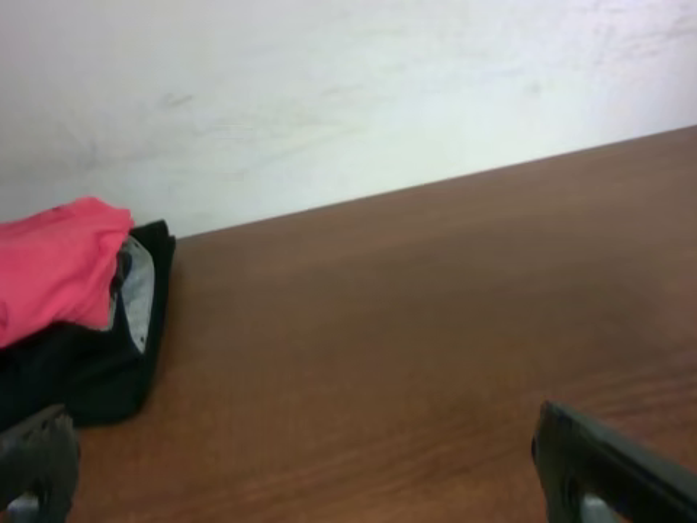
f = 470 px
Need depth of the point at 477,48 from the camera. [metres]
approx. 0.596 m
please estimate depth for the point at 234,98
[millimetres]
approx. 552 mm
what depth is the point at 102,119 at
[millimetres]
approx. 526 mm
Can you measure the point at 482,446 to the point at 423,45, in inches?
approx. 18.5 in
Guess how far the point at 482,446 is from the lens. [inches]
approx. 11.5 in
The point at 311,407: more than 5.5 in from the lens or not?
yes
